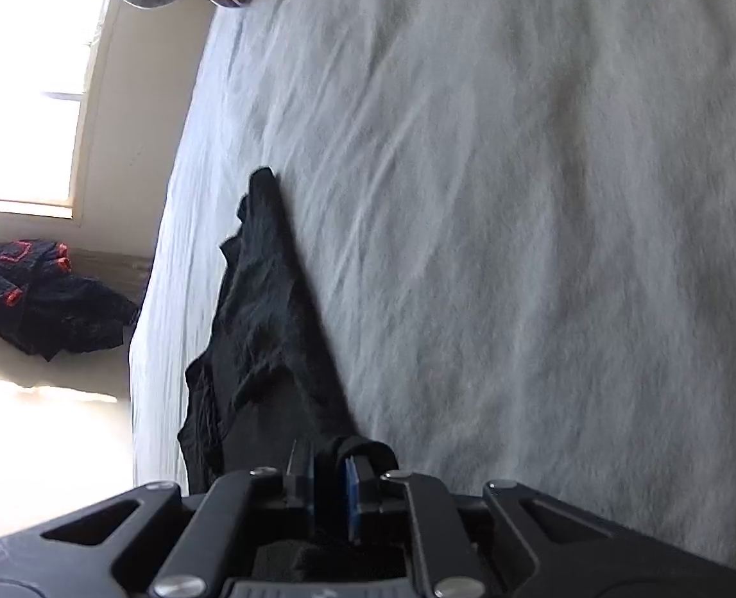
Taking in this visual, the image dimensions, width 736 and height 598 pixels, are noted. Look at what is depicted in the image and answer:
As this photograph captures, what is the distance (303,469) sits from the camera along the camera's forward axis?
105mm

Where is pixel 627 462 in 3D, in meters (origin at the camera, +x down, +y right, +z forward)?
(0.038, 0.065, 0.100)

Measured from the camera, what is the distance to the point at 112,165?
7.414 ft

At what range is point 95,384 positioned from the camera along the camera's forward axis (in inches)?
91.99

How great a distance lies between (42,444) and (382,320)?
2471 millimetres

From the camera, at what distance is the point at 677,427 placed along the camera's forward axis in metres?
0.090

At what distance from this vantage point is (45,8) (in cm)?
168.2

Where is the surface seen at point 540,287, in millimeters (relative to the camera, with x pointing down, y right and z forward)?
(-4, 52, 137)

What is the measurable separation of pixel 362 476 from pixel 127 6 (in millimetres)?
2505

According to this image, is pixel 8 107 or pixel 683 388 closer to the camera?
pixel 683 388

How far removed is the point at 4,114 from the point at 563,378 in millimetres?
2884

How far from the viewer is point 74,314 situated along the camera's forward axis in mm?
2203

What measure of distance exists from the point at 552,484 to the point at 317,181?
0.240 meters

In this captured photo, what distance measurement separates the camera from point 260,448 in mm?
335

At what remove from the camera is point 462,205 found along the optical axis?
17.6 centimetres

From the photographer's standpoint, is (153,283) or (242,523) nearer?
(242,523)

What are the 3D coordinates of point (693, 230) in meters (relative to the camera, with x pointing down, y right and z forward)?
(-0.018, 0.077, 0.093)

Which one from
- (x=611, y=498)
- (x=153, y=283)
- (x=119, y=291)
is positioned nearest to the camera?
(x=611, y=498)

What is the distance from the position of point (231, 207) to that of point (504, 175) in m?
0.417

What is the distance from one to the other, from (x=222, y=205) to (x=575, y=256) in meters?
0.524

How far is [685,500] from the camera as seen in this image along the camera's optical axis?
0.083 metres

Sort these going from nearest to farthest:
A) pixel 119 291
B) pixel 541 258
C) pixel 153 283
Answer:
1. pixel 541 258
2. pixel 153 283
3. pixel 119 291
